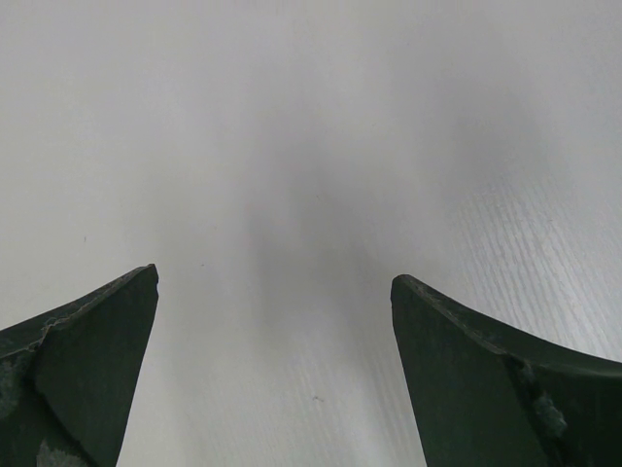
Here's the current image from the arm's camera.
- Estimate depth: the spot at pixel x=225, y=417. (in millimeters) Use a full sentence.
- The spot at pixel x=225, y=417 is at a depth of 240 mm.
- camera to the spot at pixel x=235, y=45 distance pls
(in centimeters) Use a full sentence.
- The range from the camera to the spot at pixel x=235, y=45 is 25.7 cm.
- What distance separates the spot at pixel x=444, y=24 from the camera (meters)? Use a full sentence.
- The spot at pixel x=444, y=24 is at a depth of 0.227 m.
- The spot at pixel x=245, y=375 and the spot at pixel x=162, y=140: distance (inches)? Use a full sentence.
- The actual distance between the spot at pixel x=245, y=375 and the spot at pixel x=162, y=140 is close to 6.1 in.
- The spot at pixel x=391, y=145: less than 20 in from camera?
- Yes.
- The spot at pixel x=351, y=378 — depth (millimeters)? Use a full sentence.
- The spot at pixel x=351, y=378 appears at a camera distance of 225 mm.
